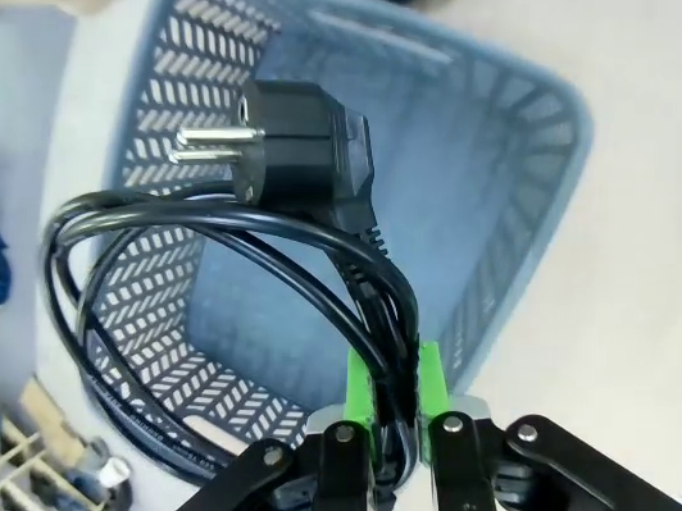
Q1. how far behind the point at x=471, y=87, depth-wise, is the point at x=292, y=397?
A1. 11.9 cm

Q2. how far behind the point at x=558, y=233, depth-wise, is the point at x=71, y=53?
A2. 116.5 cm

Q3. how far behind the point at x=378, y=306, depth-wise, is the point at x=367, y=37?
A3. 11.0 cm

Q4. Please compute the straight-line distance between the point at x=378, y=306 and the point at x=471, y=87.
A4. 19.2 cm

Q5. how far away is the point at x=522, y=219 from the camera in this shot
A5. 22.7 cm

